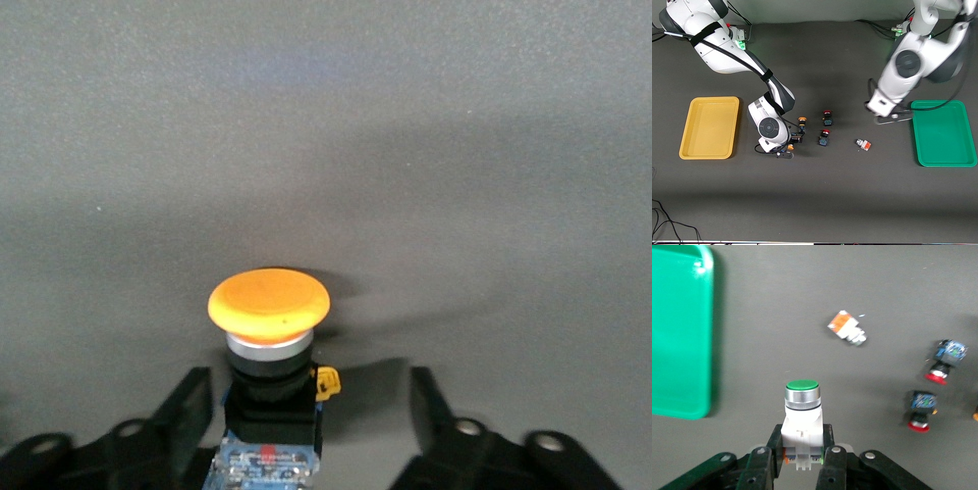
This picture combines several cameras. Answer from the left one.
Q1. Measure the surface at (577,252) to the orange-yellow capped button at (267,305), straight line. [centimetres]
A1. Close to 11.7 centimetres.

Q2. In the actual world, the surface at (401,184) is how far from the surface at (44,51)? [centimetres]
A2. My estimate is 12.6 centimetres.

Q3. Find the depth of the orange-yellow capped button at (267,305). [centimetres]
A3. About 13.0 centimetres.

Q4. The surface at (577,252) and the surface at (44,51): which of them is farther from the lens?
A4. Farther: the surface at (577,252)

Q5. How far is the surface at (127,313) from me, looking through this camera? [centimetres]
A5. About 15.6 centimetres.

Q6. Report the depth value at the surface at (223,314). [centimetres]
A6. Depth: 12.7 centimetres.

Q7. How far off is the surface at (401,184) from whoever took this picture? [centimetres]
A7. About 14.0 centimetres from the camera.

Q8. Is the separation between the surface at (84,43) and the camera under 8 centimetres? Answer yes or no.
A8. No

